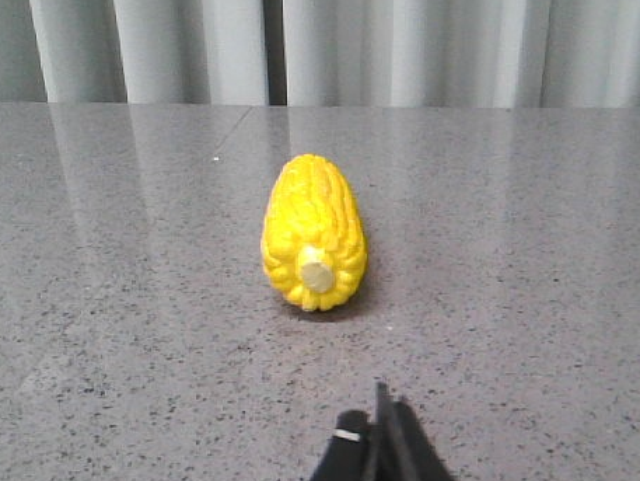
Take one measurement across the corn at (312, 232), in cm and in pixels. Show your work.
Real span ≈ 5.0 cm
Edge pixels: (262, 239), (363, 226)
Apparent span = √((363 − 262)² + (239 − 226)²) = 102 px
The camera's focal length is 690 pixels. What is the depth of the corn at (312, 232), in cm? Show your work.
Distance = focal length × real span / apparent span = 690 × 5.0 / 102 = 33.8 cm
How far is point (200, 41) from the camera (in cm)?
73.4
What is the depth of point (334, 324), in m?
0.321
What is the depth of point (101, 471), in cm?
23.2
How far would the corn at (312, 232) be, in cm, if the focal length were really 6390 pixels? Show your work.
Distance = focal length × real span / apparent span = 6390 × 5.0 / 102 = 313.2 cm
